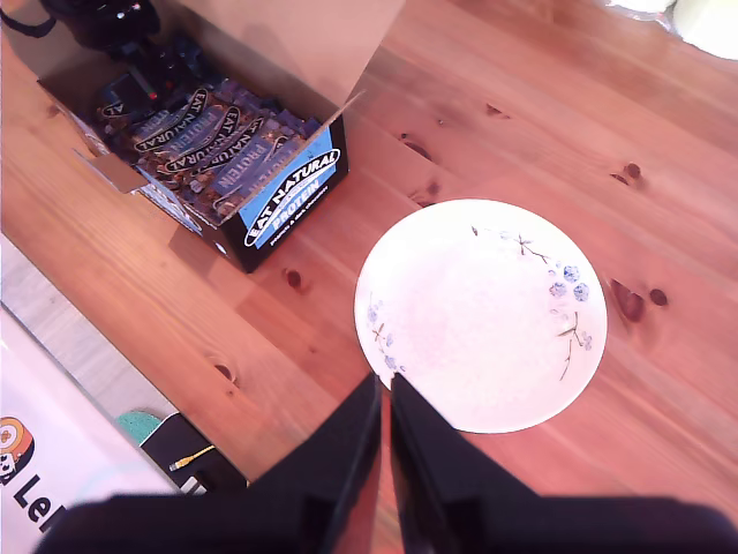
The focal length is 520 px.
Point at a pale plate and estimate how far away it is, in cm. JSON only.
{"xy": [480, 302], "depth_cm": 43.8}
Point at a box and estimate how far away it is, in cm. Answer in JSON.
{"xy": [75, 72], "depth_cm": 47.7}
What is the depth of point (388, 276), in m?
0.441
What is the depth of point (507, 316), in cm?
43.3
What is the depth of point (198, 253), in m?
0.476
